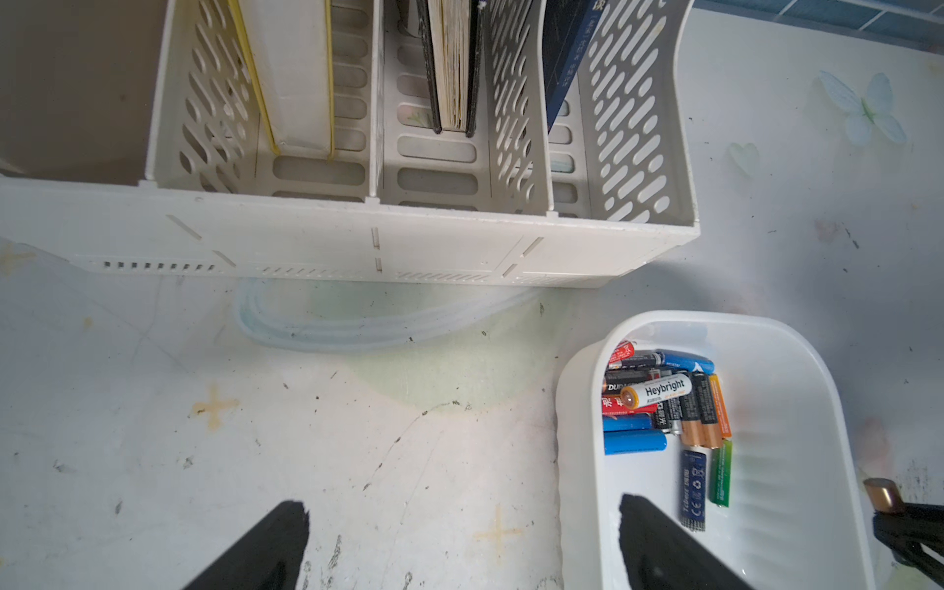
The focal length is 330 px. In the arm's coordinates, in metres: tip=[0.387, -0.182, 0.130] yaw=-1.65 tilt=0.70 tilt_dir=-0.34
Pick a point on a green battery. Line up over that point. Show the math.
Green battery: pixel (722, 453)
Going straight down, the gripper lands at: (422, 437)
Gap right in the image ≈ 0.214 m
Gap up in the image ≈ -0.014 m
Image right, in the arm's axes = (cos(yaw), sin(yaw)) = (cos(-1.65), sin(-1.65)) = (-0.079, -0.997)
Image up, in the arm's axes = (-sin(yaw), cos(yaw)) = (0.997, -0.079)
Move = gap right × image right + gap up × image up = 0.214 × (-0.079, -0.997) + (-0.014) × (0.997, -0.079) = (-0.031, -0.212) m
New position = tip + move = (0.387, -0.182) + (-0.031, -0.212) = (0.356, -0.394) m
Length of the move = √((-0.031)² + (-0.212)²) = 0.214 m
Lined up before moving (within 0.02 m)? 0.214 ≥ 0.02, so no
